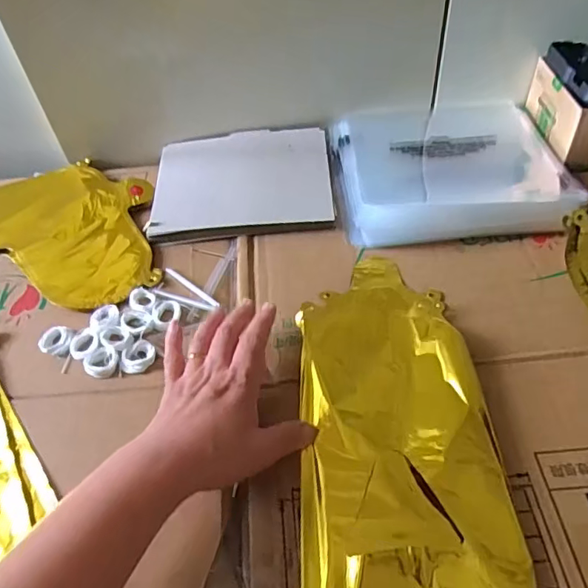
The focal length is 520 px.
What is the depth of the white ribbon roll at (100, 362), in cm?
44.3
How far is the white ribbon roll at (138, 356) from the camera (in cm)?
44.1
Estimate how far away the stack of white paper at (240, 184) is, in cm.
58.9
